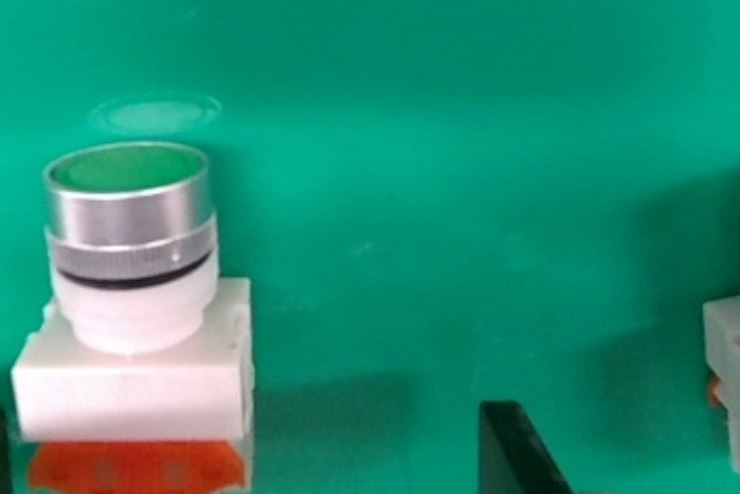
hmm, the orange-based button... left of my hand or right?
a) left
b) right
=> a
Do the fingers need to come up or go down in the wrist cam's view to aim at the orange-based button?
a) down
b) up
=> b
